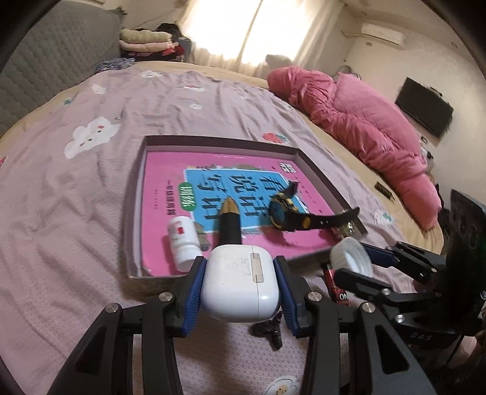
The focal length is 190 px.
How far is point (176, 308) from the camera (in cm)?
7.2
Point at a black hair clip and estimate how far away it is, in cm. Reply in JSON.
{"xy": [268, 330], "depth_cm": 14.5}
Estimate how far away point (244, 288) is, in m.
0.089
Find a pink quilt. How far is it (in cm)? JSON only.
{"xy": [358, 127], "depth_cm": 63.9}
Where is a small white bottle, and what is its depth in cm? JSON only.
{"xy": [182, 240], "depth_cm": 15.2}
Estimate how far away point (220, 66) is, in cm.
208.1
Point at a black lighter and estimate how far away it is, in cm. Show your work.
Pixel: (230, 226)
Opposite edges: (219, 222), (240, 220)
Span in pixels = √((240 - 219)² + (222 - 220)²) = 21 px
Actual span ≈ 2.1 cm
Depth = focal length × actual span / span in pixels = 190 × 2.1 / 21 = 19.0 cm
